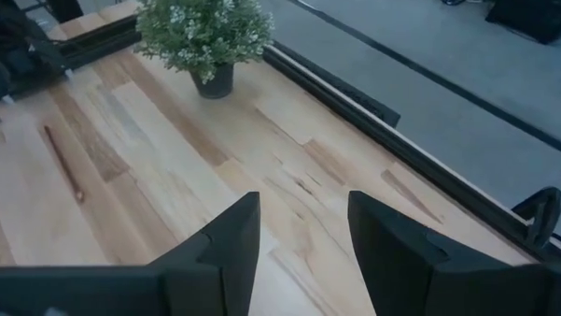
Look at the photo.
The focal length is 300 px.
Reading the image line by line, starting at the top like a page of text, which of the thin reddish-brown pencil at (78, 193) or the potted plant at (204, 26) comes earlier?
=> The potted plant.
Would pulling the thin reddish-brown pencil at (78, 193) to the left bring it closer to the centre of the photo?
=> No.
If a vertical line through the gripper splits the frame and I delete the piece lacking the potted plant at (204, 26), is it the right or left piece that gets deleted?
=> Right.
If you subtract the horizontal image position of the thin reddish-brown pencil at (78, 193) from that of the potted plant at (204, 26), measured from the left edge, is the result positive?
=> Yes.
